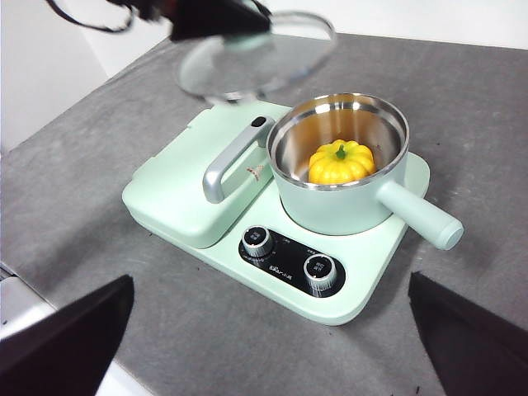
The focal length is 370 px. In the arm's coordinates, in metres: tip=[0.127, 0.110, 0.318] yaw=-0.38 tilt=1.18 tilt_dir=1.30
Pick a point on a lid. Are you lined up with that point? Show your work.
Lid: pixel (229, 69)
Going straight down, the gripper lands: below the image
Offset right in the image ≈ -0.052 m
Offset up in the image ≈ 0.265 m
Image right, in the arm's axes = (cos(yaw), sin(yaw)) = (cos(-0.38), sin(-0.38)) = (0.929, -0.371)
Image up, in the arm's axes = (-sin(yaw), cos(yaw)) = (0.371, 0.929)
Move = offset right × image right + offset up × image up = -0.052 × (0.929, -0.371) + 0.265 × (0.371, 0.929) = (0.050, 0.265) m
New position = tip + move = (0.127, 0.110) + (0.050, 0.265) = (0.177, 0.375) m
Distance to move = √(0.050² + 0.265²) = 0.270 m
Lined up (within 0.02 m)? 0.270 ≥ 0.02, so no
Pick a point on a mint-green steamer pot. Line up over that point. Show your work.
Mint-green steamer pot: pixel (349, 208)
Going straight down, the gripper lands: below the image
Offset right in the image ≈ 0.034 m
Offset up in the image ≈ 0.203 m
Image right, in the arm's axes = (cos(yaw), sin(yaw)) = (cos(-0.38), sin(-0.38)) = (0.929, -0.371)
Image up, in the arm's axes = (-sin(yaw), cos(yaw)) = (0.371, 0.929)
Move = offset right × image right + offset up × image up = 0.034 × (0.929, -0.371) + 0.203 × (0.371, 0.929) = (0.107, 0.176) m
New position = tip + move = (0.127, 0.110) + (0.107, 0.176) = (0.234, 0.286) m
Distance to move = √(0.107² + 0.176²) = 0.206 m
Lined up to begin with (within 0.02 m)? 0.206 ≥ 0.02, so no
